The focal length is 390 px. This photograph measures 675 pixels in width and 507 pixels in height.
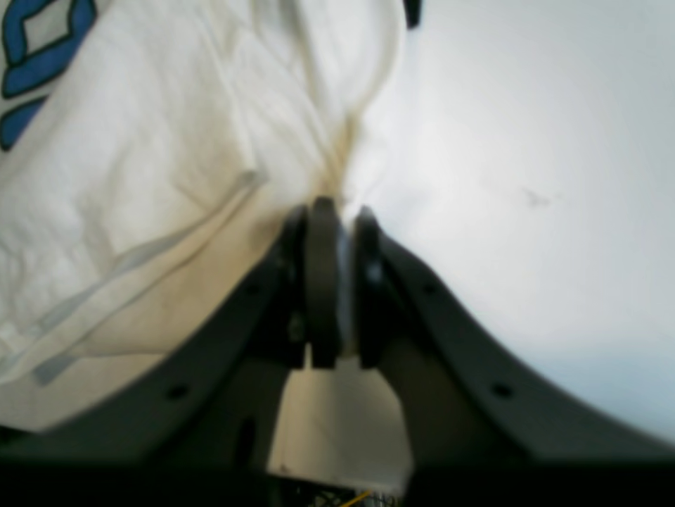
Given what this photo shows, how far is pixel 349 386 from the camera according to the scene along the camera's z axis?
121mm

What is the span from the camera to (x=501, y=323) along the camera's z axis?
0.103m

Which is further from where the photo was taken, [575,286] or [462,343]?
[575,286]

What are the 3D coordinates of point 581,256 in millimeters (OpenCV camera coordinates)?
(62, 1, 96)

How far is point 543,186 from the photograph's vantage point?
99 mm

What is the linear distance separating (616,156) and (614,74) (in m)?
0.020

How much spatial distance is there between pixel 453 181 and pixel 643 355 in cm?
6.3

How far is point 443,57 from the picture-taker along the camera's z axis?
0.350 feet

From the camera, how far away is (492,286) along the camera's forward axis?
0.341 feet

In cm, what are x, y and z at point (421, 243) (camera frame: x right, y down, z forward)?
(2.4, -0.3, 11.0)

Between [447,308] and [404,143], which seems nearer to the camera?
[447,308]

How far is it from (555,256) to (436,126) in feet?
0.155

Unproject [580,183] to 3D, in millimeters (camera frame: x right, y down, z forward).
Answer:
(61, -18, 95)

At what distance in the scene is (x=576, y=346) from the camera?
9.7cm

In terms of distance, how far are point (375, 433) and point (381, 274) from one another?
5.7cm

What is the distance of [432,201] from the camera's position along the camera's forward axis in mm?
109

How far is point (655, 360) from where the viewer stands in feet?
0.297

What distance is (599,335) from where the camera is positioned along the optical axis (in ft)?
0.311

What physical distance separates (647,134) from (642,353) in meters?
0.052

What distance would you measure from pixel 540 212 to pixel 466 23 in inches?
2.17
